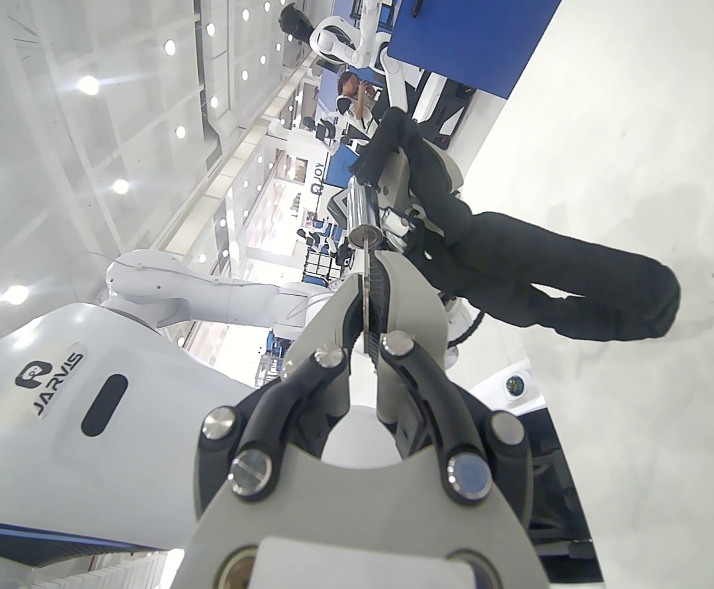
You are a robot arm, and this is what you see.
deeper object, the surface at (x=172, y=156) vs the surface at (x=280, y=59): surface at (x=280, y=59)
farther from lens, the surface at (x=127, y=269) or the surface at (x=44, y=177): surface at (x=44, y=177)
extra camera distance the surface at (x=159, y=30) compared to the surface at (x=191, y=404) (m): 2.77
